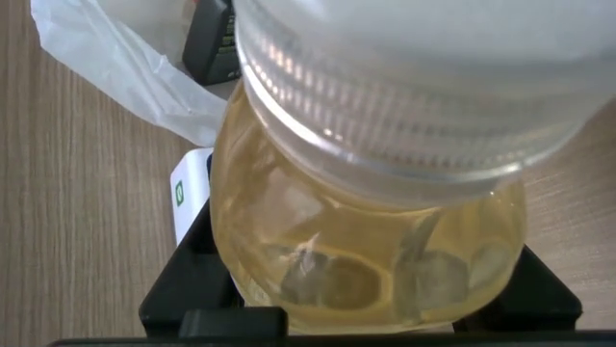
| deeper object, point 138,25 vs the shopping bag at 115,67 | point 138,25 |
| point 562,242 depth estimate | 12.5 inches |
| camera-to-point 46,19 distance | 8.8 inches |
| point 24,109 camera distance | 8.9 inches |
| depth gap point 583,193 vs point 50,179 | 3.5 inches |
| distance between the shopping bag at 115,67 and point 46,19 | 2.4 inches |
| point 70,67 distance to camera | 9.6 inches |
